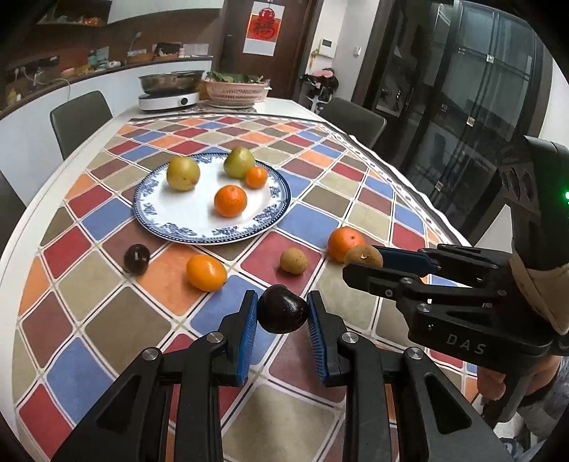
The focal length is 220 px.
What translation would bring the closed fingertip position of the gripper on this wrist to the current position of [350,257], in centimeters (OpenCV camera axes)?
(5.1, -2.3, 2.6)

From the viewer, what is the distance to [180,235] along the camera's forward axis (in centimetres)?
21.1

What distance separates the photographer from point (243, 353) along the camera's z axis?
0.077 m

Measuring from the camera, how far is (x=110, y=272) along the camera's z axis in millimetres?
172

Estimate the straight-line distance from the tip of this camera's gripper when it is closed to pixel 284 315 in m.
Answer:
0.023

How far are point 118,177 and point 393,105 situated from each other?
294.0 cm

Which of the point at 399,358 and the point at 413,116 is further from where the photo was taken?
the point at 413,116

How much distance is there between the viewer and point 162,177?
0.285 metres

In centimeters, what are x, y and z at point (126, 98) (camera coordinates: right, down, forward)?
(-132.2, -121.4, 120.1)

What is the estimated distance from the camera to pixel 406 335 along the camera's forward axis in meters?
0.187

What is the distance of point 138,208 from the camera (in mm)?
225

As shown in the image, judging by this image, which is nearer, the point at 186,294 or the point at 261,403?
the point at 261,403

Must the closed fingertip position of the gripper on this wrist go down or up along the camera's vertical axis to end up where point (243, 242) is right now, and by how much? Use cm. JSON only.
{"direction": "up", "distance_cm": 3.4}

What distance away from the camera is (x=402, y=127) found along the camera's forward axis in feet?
4.358

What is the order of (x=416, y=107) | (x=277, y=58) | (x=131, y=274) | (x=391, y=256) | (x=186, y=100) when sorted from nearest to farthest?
(x=391, y=256), (x=131, y=274), (x=186, y=100), (x=416, y=107), (x=277, y=58)

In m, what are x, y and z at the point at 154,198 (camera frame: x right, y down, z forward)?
(-0.170, -0.058, 0.251)

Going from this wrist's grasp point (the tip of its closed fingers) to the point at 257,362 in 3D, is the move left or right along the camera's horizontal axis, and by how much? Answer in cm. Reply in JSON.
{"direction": "left", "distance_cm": 1.9}

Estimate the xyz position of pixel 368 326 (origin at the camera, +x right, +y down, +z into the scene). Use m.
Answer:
(0.085, 0.083, 0.191)

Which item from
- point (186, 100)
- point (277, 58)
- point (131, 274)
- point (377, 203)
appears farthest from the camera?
point (277, 58)

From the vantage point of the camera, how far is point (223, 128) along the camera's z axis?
49.9 centimetres

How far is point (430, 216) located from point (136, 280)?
0.518 metres

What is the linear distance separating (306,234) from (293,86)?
2.398 meters

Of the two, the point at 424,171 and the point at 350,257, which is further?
the point at 424,171

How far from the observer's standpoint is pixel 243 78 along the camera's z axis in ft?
2.357

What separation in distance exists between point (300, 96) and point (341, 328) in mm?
2479

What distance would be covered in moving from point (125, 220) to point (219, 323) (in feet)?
0.603

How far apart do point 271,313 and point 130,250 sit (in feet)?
0.501
